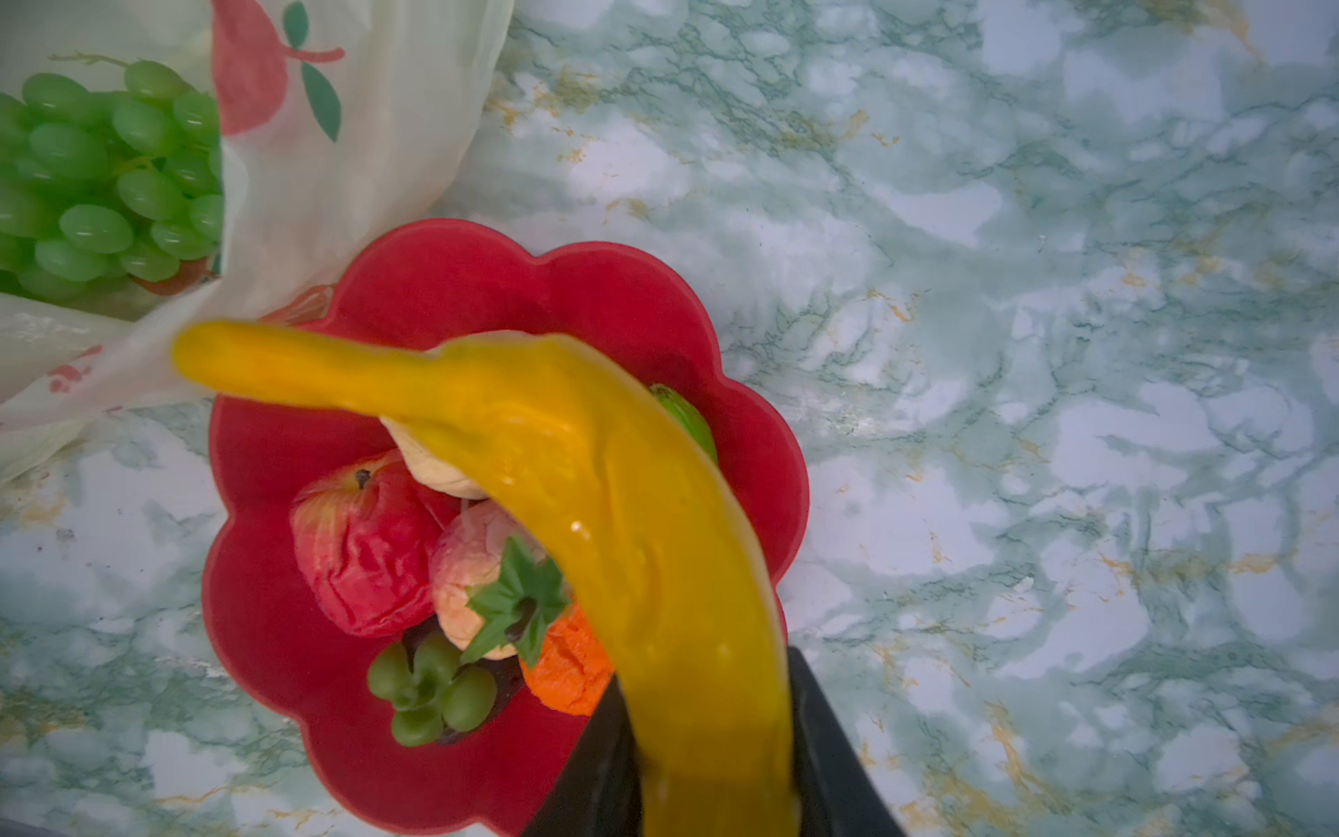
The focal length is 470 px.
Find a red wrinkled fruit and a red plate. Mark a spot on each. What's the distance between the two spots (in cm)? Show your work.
Red wrinkled fruit: pixel (365, 521), depth ≈ 17.8 cm
Red plate: pixel (443, 280), depth ≈ 19.8 cm
Offset across the image ≈ 9.3 cm
Depth offset = 19.8 − 17.8 = 2.0 cm
Distance = √(offset across the image² + depth offset²) = √(9.3² + 2.0²) = 9.5 cm
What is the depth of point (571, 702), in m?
0.195
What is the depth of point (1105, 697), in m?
0.261
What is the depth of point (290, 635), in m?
0.210
